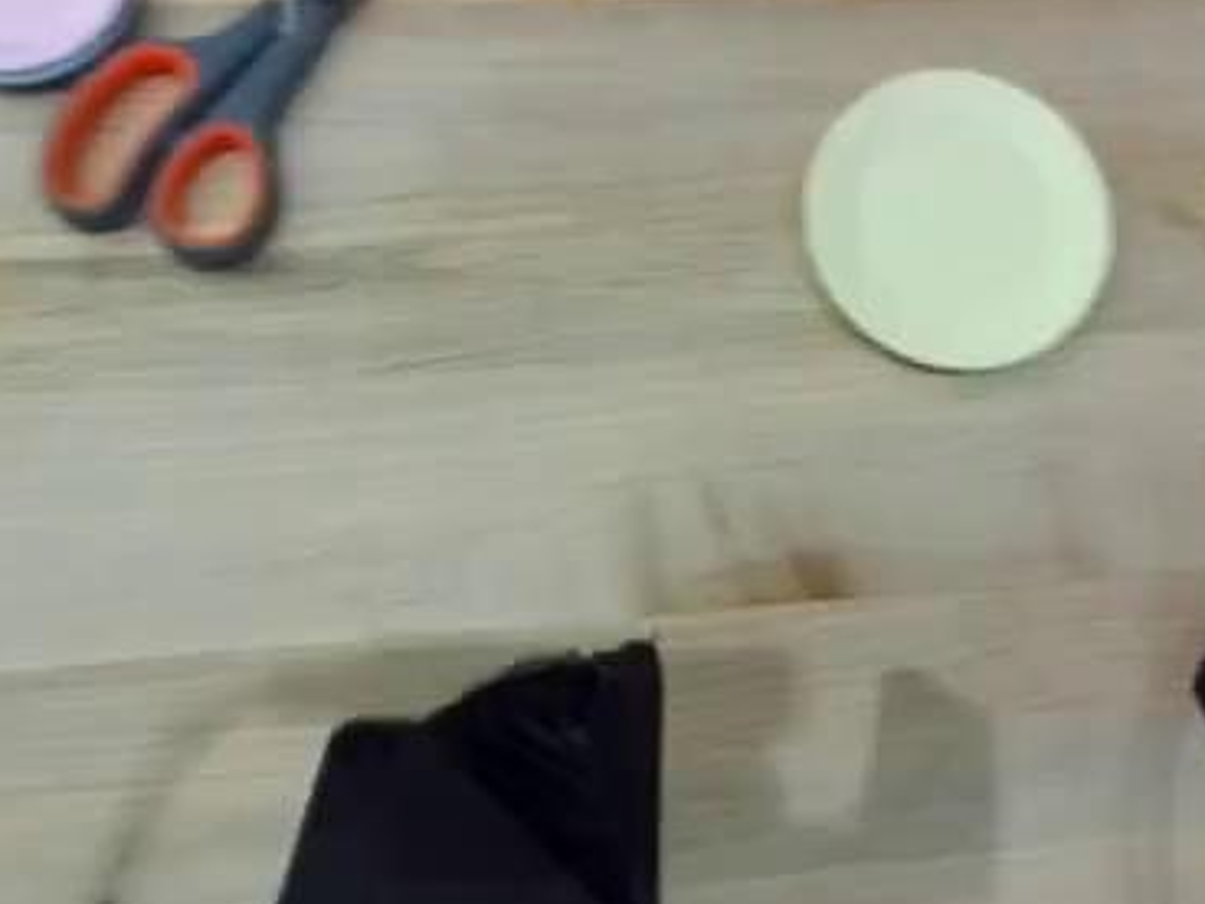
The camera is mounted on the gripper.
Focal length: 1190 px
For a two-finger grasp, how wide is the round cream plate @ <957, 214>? approximately 11.5cm
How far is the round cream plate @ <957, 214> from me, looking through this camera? approximately 43.8cm
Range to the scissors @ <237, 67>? approximately 40.8cm
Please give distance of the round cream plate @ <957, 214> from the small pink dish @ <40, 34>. approximately 32.2cm
